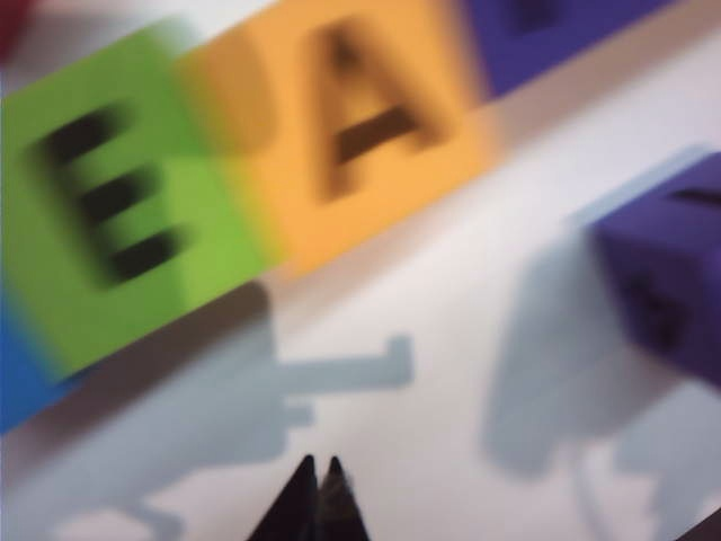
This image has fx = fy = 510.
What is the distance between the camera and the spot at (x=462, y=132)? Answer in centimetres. around 10.8 cm
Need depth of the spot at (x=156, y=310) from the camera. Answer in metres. around 0.106 m
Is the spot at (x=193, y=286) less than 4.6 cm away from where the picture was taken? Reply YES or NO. NO
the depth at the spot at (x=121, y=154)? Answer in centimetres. around 9.7 cm
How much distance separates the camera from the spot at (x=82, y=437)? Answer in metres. around 0.165 m
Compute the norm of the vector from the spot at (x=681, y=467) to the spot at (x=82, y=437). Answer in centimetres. around 22.9 cm
